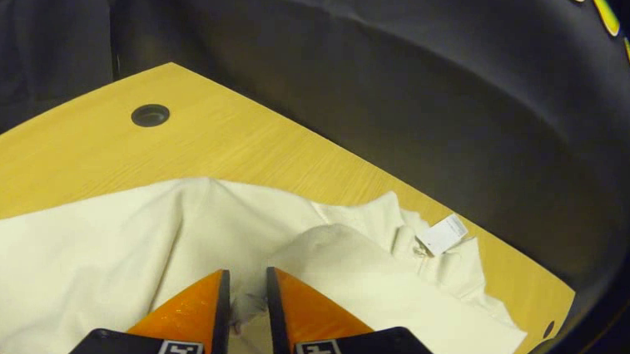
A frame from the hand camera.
> Compare the depth of the spot at (x=473, y=194) and the white garment near (x=73, y=263); which is closer to the camera?
a. the white garment near (x=73, y=263)
b. the spot at (x=473, y=194)
a.
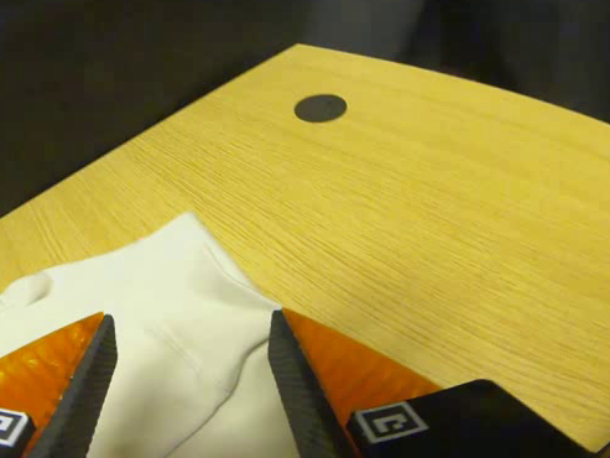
> Compare the depth of the spot at (x=248, y=81) and the spot at (x=52, y=315); which is closer to the camera?
a. the spot at (x=248, y=81)
b. the spot at (x=52, y=315)
b.
